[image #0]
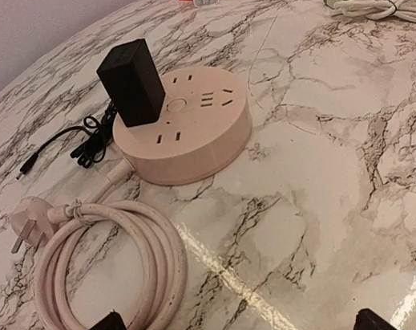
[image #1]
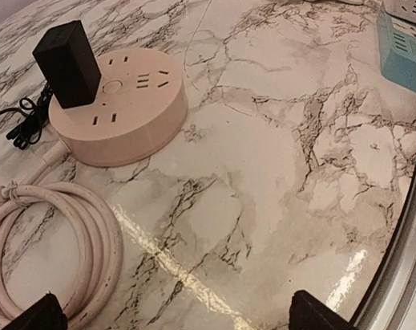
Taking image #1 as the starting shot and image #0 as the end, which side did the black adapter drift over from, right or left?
Left.
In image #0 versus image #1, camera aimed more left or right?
Left.
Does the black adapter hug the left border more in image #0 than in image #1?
No.
